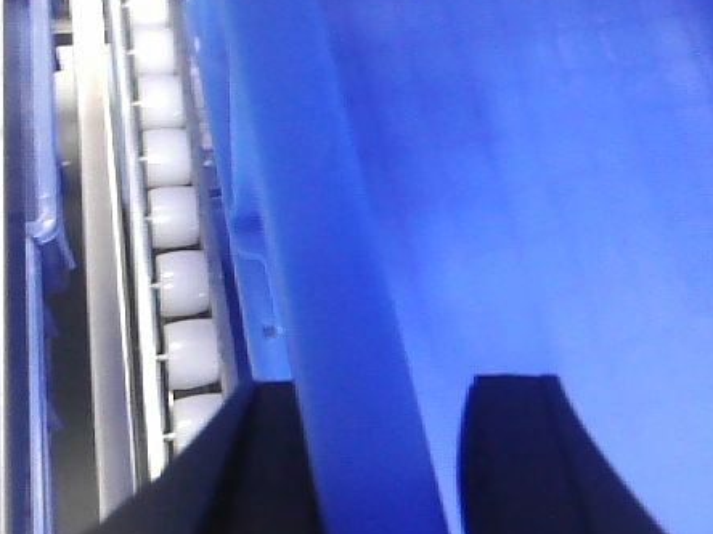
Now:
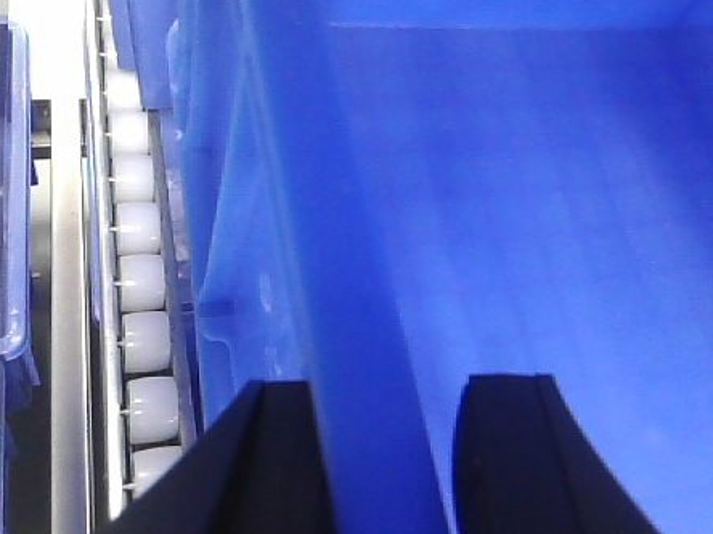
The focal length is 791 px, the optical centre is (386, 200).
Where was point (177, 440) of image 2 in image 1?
[208, 314]
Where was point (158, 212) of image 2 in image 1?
[180, 87]
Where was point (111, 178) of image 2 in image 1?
[131, 51]
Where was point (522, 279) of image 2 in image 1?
[564, 150]
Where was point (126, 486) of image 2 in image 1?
[159, 357]
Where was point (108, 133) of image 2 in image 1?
[125, 4]
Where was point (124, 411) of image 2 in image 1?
[154, 285]
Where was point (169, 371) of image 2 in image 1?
[198, 246]
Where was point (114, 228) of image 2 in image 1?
[136, 103]
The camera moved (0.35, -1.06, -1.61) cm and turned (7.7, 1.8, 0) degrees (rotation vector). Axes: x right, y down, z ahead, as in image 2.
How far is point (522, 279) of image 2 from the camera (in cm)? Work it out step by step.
Same point in image 1: (564, 150)
Lens distortion: small
With the camera's turn undone = (564, 150) rotated by (-7.7, -1.8, 0) degrees = (538, 256)
Shift in y = 256 - 279 = -23 px
Pixels from centre = 256 - 200 = 56 px
Depth = (focal length · move down - pixels from centre · move ahead) / shift = (791 · (-1.06) - 56 · (-1.61)) / (-23) = (-838.46 - (-90.16)) / (-23) = -748.3 / (-23) = 32.5 cm
